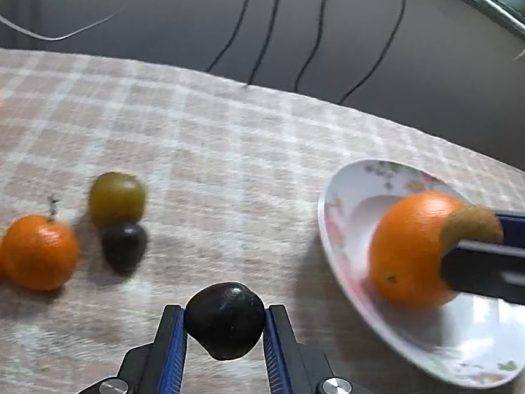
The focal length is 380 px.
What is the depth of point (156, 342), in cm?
9.9
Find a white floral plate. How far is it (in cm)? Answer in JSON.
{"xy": [476, 342], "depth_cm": 19.3}
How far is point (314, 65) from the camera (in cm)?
48.6
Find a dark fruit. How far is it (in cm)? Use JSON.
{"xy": [224, 316], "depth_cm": 11.2}
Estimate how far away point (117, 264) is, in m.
0.18
